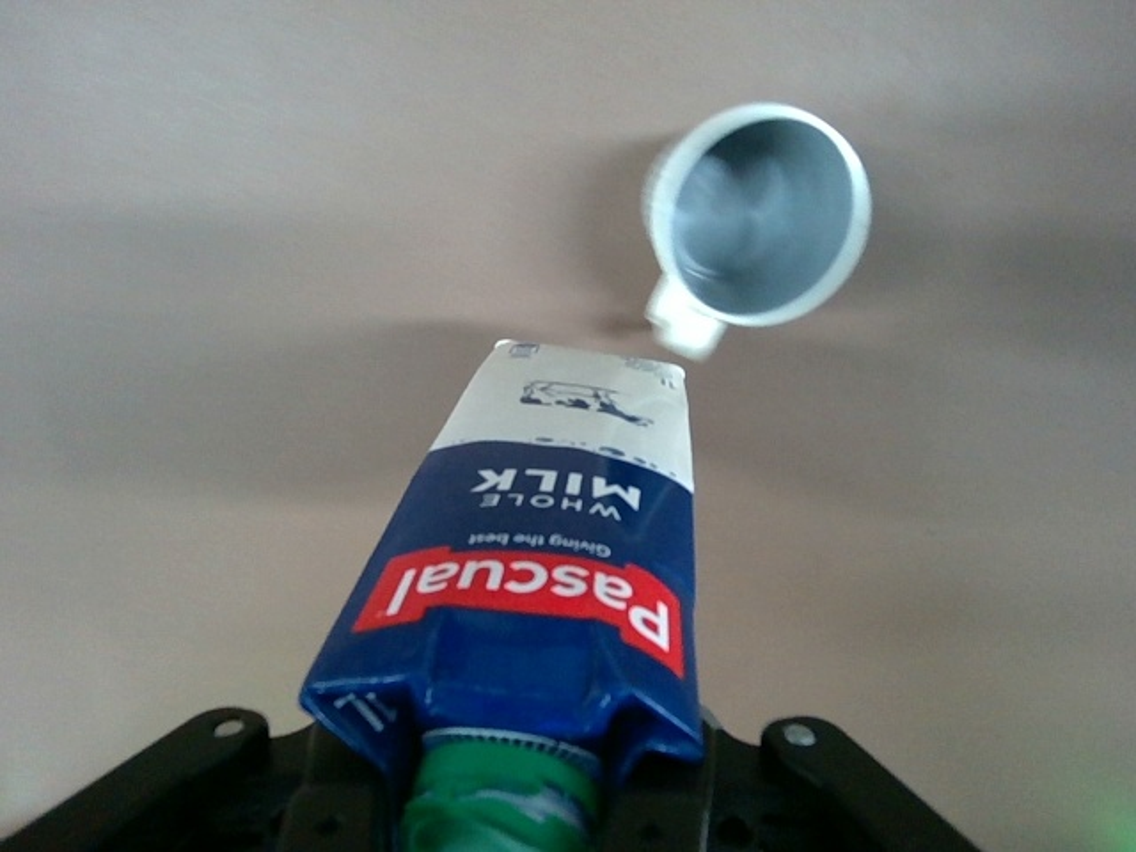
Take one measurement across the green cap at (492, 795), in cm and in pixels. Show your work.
Physical size ≈ 2.6 cm
Edge pixels: (412, 795), (599, 795)
Apparent size = 599 - 412 = 187 px
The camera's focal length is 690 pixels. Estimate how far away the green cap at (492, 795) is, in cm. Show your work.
Distance from the camera = focal length · physical size / apparent size = 690 · 2.6 / 187 = 9.6 cm
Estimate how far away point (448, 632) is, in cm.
9.9
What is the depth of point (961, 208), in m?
0.355
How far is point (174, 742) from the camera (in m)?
0.108
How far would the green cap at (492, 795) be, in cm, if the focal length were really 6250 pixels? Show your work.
Distance from the camera = focal length · physical size / apparent size = 6250 · 2.6 / 187 = 86.9 cm
